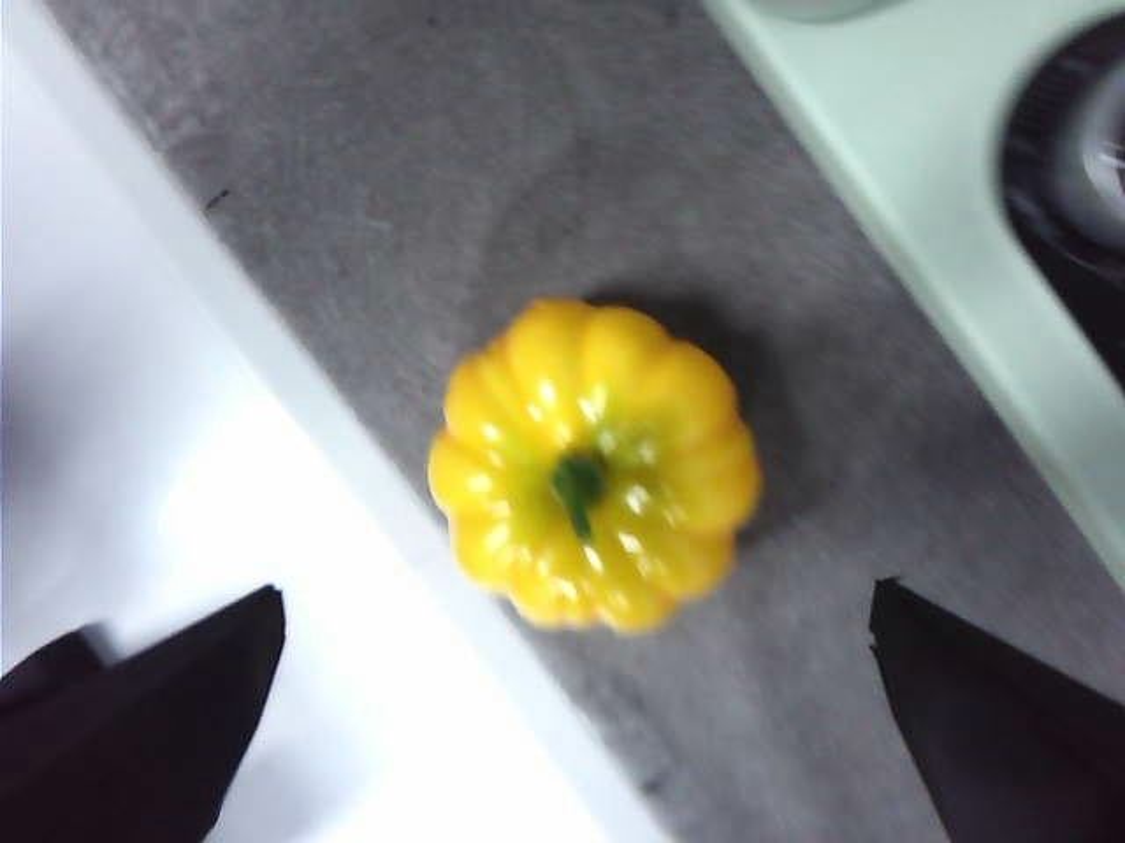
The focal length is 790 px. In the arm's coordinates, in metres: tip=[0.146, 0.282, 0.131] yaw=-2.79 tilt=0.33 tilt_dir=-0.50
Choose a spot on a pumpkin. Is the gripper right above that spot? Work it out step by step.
Pumpkin: pixel (596, 464)
Where the gripper would land: (633, 523)
Error right in the picture: about -0.009 m
Error up in the picture: about 0.013 m
Picture right, in the arm's axes = (cos(yaw), sin(yaw)) = (cos(-2.79), sin(-2.79)) = (-0.939, -0.344)
Picture up, in the arm's axes = (-sin(yaw), cos(yaw)) = (0.344, -0.939)
Move = error right * picture right + error up * picture up = -0.009 * (-0.939, -0.344) + 0.013 * (0.344, -0.939) = (0.013, -0.009) m
Target = tip + move = (0.146, 0.282) + (0.013, -0.009) = (0.159, 0.273) m
Length of the move = sqrt(0.013^2 + (-0.009)^2) = 0.016 m
Lined up (within 0.02 m)? 0.016 < 0.02, so yes
